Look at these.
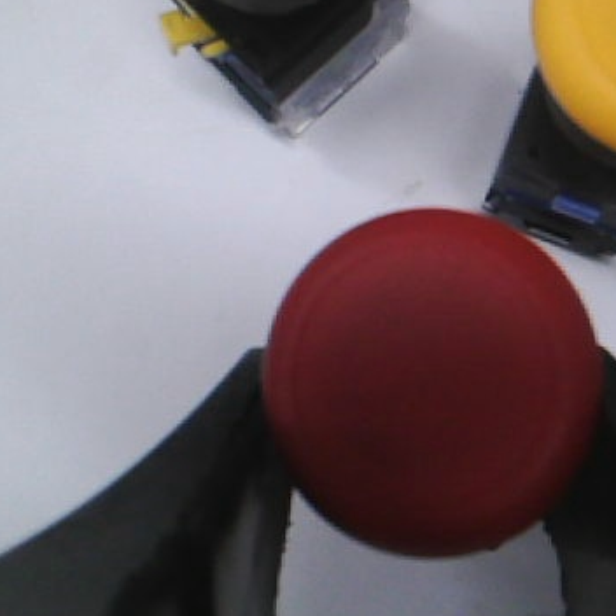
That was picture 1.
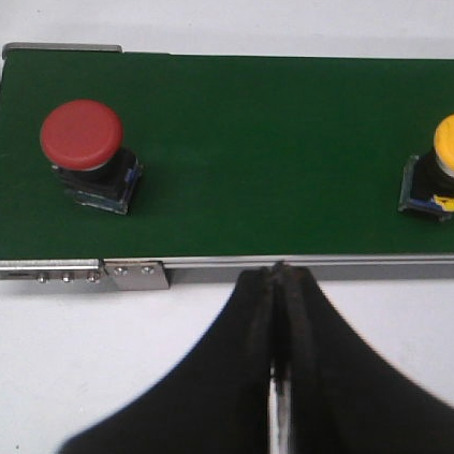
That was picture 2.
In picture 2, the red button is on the left.
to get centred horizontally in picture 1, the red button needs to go left.
